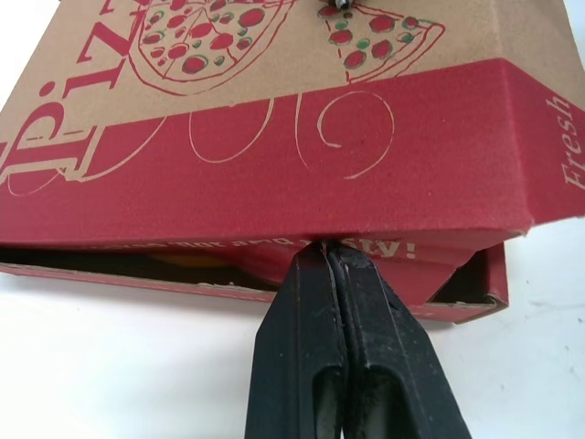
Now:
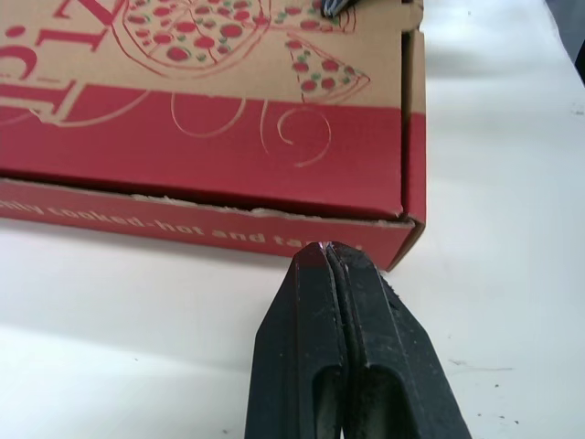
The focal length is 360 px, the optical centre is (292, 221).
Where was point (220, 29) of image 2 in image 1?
[239, 20]
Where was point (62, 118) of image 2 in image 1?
[84, 172]
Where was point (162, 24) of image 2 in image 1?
[176, 35]
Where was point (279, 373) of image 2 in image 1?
on the gripper
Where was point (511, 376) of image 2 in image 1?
out of view
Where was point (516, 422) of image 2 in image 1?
out of view
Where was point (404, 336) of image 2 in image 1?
on the gripper
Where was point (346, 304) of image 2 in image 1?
on the gripper
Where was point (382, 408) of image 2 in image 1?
on the gripper
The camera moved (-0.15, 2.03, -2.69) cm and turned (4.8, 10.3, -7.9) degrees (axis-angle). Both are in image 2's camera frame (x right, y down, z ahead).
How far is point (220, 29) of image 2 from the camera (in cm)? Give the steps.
Match in image 1: (239, 20)
Lens distortion: small
Corrected for the turn = (239, 20) rotated by (-4.8, -10.3, 7.9) degrees = (201, 42)
Shift in x = 201 − 220 = -19 px
Pixels from centre = 201 − 292 = -91 px
Depth = (focal length × move right − pixels from centre × move ahead) / shift = (360 × (-0.15) − (-91) × (-2.69)) / (-19) = (-54 − 244.79) / (-19) = -298.79 / (-19) = 15.7 cm
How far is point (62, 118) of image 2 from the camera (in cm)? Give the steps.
Match in image 1: (84, 172)
Lens distortion: small
Corrected for the turn = (84, 172) rotated by (-4.8, -10.3, 7.9) degrees = (-2, 162)
Shift in x = -2 − 62 = -64 px
Pixels from centre = -2 − 292 = -294 px
Depth = (focal length × move right − pixels from centre × move ahead) / shift = (360 × (-0.15) − (-294) × (-2.69)) / (-64) = (-54 − 790.86) / (-64) = -844.86 / (-64) = 13.2 cm
